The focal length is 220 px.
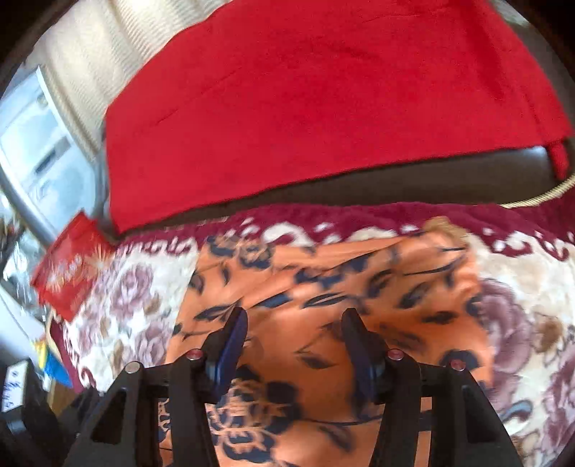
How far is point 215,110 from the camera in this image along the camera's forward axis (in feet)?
1.327

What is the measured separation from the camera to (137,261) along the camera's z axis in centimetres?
48.0

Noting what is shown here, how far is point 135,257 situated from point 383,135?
0.653 metres

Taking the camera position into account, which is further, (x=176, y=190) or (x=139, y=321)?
(x=176, y=190)

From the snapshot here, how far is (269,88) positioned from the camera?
0.354 meters

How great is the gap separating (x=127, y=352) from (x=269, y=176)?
0.452 meters

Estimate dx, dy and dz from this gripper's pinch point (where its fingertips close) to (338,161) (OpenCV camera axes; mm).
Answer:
(82, -194, 232)

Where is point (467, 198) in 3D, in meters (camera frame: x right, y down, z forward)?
(0.318, -0.095, 0.297)

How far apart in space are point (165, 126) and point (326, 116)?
1.433 ft

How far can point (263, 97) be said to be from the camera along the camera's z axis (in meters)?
0.365

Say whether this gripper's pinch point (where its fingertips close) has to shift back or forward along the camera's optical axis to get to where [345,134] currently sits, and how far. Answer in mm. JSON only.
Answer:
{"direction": "forward", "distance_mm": 212}

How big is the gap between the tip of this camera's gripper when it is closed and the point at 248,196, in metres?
0.363

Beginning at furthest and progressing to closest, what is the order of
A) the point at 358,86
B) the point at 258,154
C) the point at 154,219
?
the point at 154,219, the point at 258,154, the point at 358,86

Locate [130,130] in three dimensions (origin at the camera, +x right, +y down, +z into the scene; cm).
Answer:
(-54.8, -41.2, 51.8)

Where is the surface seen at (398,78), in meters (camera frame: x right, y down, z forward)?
(0.191, -0.306, 0.268)

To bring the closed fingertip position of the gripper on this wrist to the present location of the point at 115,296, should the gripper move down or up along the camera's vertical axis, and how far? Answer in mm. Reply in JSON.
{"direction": "down", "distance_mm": 81}

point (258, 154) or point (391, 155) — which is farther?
point (258, 154)

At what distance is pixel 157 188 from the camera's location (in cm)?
53.1

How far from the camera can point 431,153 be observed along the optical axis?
11.62 inches

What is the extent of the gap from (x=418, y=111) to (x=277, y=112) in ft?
0.862

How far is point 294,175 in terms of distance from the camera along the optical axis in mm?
396

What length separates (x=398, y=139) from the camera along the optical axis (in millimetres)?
310

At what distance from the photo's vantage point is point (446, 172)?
0.974ft

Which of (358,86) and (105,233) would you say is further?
(105,233)

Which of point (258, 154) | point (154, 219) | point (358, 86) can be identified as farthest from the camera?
point (154, 219)

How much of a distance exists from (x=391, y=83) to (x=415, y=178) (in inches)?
7.11

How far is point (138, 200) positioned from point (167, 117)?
0.945 feet
